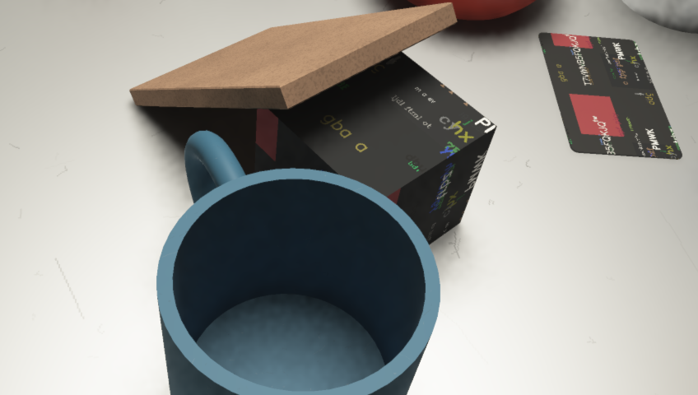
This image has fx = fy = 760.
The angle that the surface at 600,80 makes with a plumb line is 90 degrees.
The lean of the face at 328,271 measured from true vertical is 0 degrees.
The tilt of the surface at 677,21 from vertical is 0 degrees.
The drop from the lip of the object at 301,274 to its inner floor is 6.3 cm.
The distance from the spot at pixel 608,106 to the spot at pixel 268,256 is 20.3 cm.
